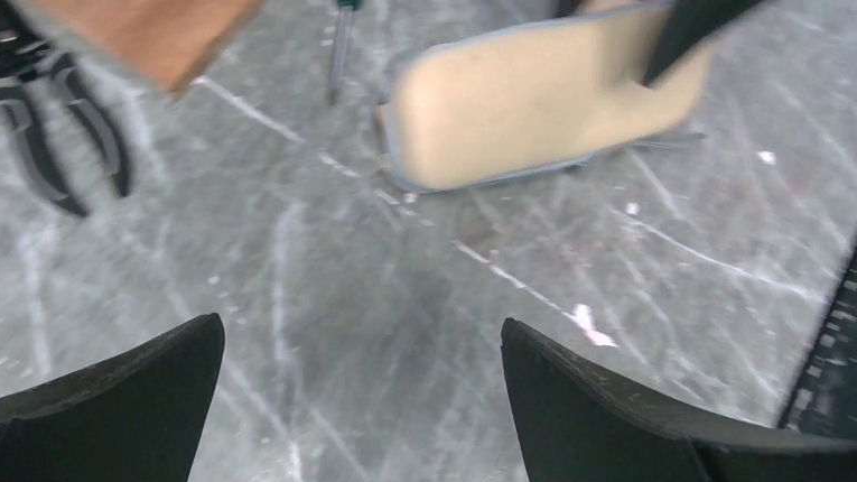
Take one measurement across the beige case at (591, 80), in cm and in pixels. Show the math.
Physical size: about 18.3 cm
Edges: (383, 140), (709, 47)
Apparent size = sqrt((709 - 383)^2 + (140 - 47)^2) = 339 px
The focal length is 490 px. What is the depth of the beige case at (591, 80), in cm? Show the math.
Distance from the camera = focal length * physical size / apparent size = 490 * 18.3 / 339 = 26.5 cm
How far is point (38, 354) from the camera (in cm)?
26.6
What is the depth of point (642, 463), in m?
0.069
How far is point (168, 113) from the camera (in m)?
0.303
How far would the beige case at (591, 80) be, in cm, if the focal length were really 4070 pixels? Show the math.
Distance from the camera = focal length * physical size / apparent size = 4070 * 18.3 / 339 = 219.7 cm
